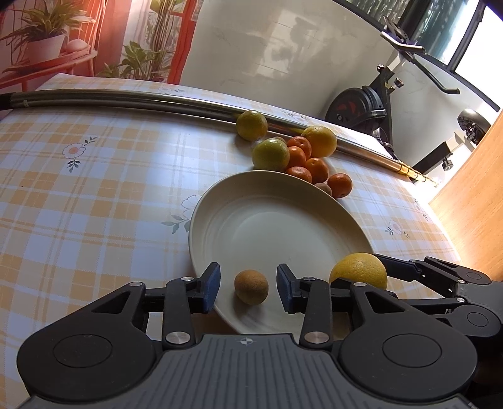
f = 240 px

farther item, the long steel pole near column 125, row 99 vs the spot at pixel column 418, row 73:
the spot at pixel column 418, row 73
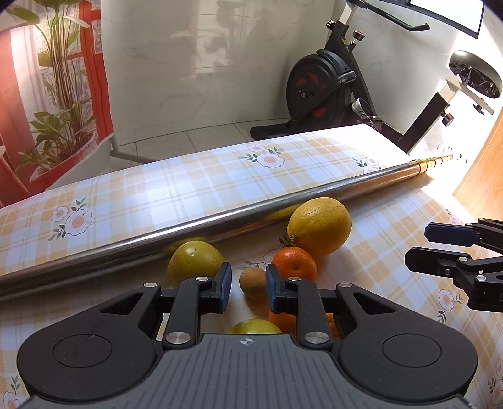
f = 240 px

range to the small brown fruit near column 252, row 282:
18.4 cm
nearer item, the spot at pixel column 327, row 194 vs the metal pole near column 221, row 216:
the metal pole near column 221, row 216
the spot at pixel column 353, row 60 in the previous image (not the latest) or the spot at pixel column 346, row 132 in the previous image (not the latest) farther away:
the spot at pixel column 353, row 60 in the previous image (not the latest)
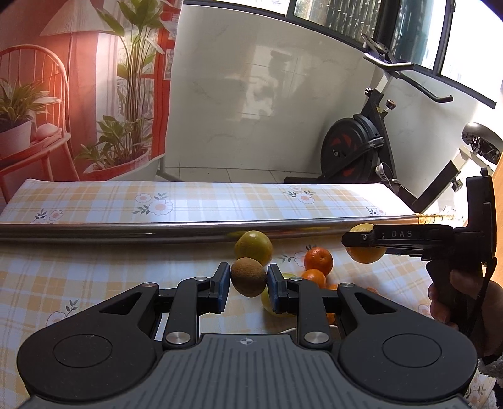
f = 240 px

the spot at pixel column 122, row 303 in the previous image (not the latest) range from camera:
7.9 cm
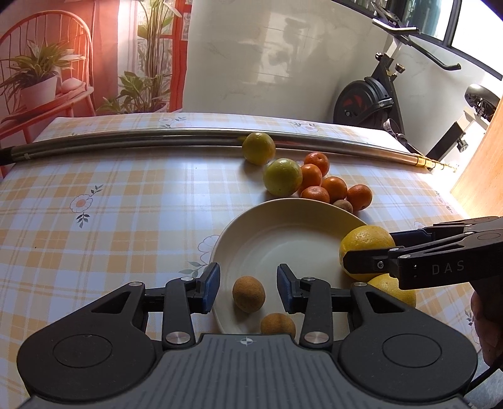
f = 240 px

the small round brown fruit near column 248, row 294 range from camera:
16.8 cm
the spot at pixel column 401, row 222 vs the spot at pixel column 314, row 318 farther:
the spot at pixel column 401, row 222
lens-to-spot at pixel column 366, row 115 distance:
108.1 cm
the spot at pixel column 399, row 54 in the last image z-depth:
100.7 cm
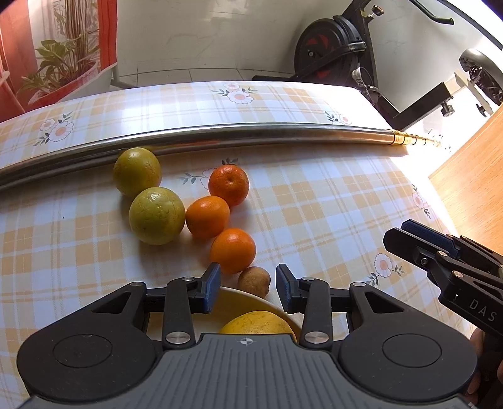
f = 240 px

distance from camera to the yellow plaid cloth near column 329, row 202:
26.9 cm
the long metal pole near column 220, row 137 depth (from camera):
24.9 cm
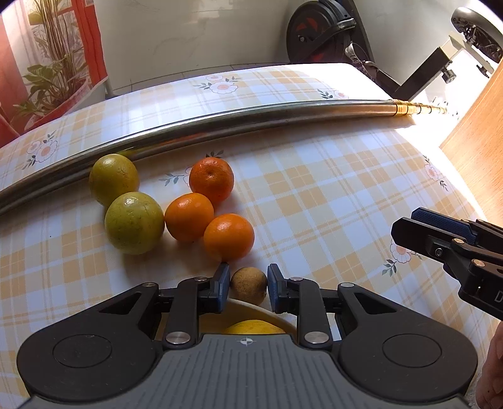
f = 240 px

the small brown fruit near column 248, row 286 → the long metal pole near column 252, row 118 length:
17.7 cm
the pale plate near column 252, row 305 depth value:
13.8 cm
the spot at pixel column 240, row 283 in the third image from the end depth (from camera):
17.3 cm
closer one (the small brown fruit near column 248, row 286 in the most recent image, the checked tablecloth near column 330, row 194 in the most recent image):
the small brown fruit
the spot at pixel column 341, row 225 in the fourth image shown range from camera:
25.4 cm
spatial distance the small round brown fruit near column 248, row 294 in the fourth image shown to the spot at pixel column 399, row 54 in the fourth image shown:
167.4 cm
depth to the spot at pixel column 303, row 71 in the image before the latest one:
107.1 cm
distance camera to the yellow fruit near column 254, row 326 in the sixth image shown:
12.4 cm
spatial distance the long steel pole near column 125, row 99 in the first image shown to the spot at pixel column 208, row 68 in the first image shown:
114.8 cm
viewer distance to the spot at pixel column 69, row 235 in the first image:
16.1 cm
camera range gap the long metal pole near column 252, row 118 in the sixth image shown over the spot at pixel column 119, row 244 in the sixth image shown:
8.7 cm
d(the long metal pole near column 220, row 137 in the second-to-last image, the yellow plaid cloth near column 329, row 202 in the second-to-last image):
14.8 cm
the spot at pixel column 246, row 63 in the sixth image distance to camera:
125.2 cm
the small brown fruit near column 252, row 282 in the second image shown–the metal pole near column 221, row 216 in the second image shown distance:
6.6 cm
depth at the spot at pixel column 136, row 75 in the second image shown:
91.4 cm
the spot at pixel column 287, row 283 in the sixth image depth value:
11.2 cm
